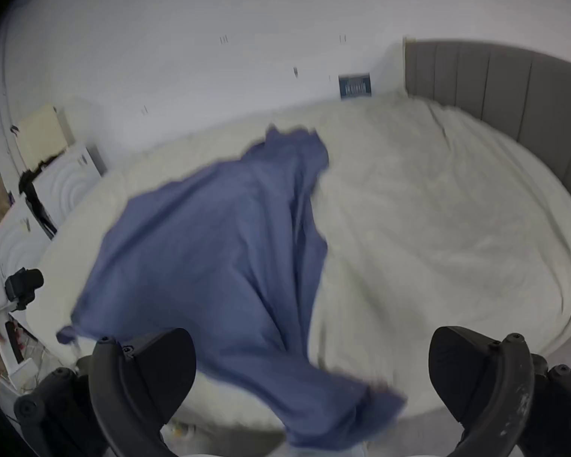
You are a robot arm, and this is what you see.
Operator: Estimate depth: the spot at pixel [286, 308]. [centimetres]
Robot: It's 23.2 cm away.
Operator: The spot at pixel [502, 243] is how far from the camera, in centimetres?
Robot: Close to 19.1 cm.
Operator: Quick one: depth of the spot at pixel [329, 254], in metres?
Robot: I'd say 0.269 m.
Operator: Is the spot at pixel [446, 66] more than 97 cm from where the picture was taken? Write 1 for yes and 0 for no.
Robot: 0
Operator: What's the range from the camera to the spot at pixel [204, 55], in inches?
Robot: Depth: 33.6 in.
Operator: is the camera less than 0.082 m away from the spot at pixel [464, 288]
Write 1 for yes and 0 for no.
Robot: 0
